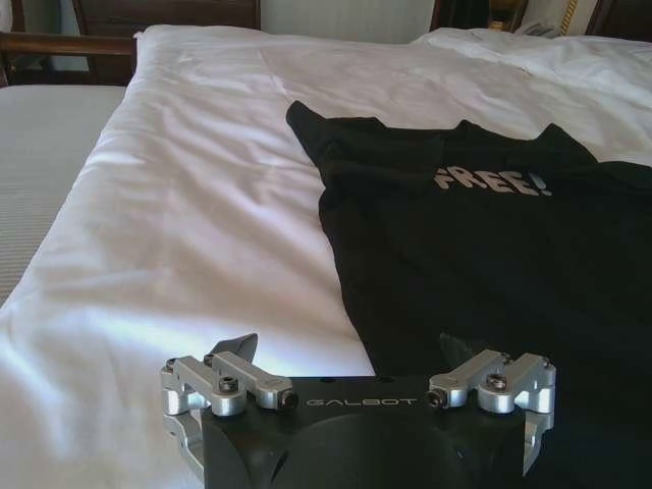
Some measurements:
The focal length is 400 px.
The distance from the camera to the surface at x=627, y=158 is 60.5 centimetres.
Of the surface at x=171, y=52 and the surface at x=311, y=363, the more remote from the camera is the surface at x=171, y=52.
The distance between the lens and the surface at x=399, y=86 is 89.6 centimetres.
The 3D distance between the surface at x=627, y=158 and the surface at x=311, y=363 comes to 62.6 centimetres.
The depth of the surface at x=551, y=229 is 40.2 centimetres.
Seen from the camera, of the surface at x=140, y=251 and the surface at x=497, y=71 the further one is the surface at x=497, y=71.
